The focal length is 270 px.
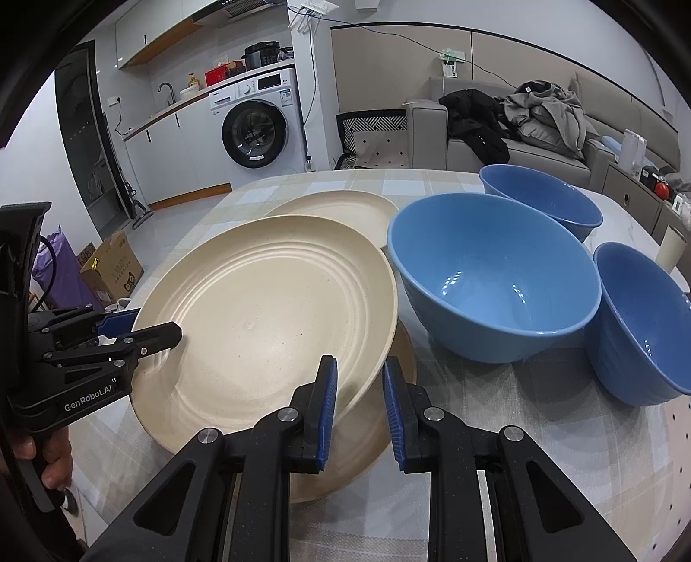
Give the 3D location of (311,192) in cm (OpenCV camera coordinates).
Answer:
(-8.9, -20.6, 48.5)

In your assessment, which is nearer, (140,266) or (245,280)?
(245,280)

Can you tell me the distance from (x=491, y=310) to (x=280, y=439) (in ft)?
0.72

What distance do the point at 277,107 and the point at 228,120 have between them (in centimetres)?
39.1

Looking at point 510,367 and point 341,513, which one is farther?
point 510,367

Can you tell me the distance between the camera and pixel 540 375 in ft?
0.62

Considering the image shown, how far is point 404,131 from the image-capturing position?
74.37 inches

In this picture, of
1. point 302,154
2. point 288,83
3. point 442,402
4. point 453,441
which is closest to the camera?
point 453,441

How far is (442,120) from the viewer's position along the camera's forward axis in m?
1.17

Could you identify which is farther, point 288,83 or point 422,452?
point 288,83

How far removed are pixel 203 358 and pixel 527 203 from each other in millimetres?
453

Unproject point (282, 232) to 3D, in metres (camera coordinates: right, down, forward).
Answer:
(-0.062, -0.054, 0.208)

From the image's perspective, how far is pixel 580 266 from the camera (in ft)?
0.55

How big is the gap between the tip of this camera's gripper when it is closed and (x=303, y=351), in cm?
5.0

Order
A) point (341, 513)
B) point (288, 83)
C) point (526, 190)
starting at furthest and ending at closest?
1. point (288, 83)
2. point (526, 190)
3. point (341, 513)

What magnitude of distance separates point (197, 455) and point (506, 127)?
2.06m

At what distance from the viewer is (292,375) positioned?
155 mm

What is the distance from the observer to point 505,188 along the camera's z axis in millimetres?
324

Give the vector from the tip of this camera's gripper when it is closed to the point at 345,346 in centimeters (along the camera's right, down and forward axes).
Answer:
(-0.8, -0.8, 2.6)

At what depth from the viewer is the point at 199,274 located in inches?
7.80

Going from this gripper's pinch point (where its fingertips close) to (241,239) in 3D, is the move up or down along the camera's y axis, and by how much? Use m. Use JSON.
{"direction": "up", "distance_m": 0.087}

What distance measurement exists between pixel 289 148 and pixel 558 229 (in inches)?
72.92

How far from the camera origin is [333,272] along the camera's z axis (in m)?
0.19

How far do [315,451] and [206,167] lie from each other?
251.9 centimetres

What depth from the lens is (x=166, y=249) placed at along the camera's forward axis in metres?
1.56

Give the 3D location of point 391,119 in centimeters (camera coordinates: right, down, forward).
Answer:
(28.7, -149.3, 184.5)

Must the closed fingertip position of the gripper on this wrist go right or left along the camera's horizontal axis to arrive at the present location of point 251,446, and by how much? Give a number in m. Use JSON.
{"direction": "left", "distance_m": 0.029}
